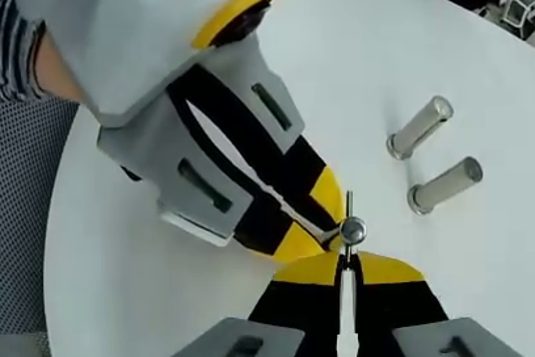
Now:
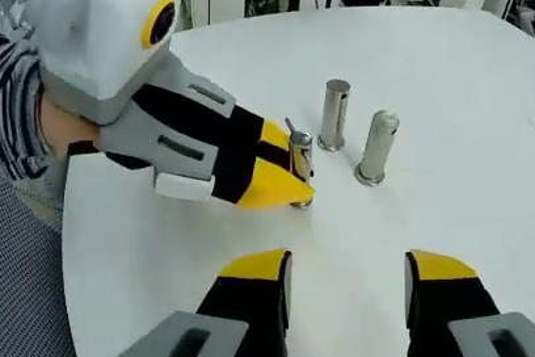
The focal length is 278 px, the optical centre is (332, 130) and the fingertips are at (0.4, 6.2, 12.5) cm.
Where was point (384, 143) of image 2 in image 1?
[458, 185]
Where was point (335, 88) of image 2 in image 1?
[439, 108]
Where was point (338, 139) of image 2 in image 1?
[409, 151]
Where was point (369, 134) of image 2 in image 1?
[448, 171]
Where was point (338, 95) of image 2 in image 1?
[439, 116]
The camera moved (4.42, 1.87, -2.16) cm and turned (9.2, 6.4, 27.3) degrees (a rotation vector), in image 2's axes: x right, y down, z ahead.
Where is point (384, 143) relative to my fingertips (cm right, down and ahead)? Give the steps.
Match in image 1: (458, 185)
Lens distortion: too large to triangulate
Estimated depth: about 20.1 cm
Right of the camera = (x - centre x) * depth / focal length = (384 - 332) * 20.1 / 278 = 3.8 cm
Down from the camera = (y - centre y) * depth / focal length = (143 - 130) * 20.1 / 278 = 0.9 cm
From the fingertips = (right, down, depth) - fingertips = (3.8, 0.9, 20.1) - (0.4, 6.2, 12.5) = (3.4, -5.3, 7.6) cm
Between the fingers? no
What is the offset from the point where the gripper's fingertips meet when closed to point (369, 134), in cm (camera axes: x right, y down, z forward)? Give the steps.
Match in image 1: (448, 171)
Lens distortion: too large to triangulate
Estimated depth: about 20.8 cm
Right of the camera = (x - centre x) * depth / focal length = (369 - 332) * 20.8 / 278 = 2.8 cm
Down from the camera = (y - centre y) * depth / focal length = (134 - 130) * 20.8 / 278 = 0.3 cm
From the fingertips = (right, down, depth) - fingertips = (2.8, 0.3, 20.8) - (0.4, 6.2, 12.5) = (2.4, -5.9, 8.3) cm
Between the fingers? no
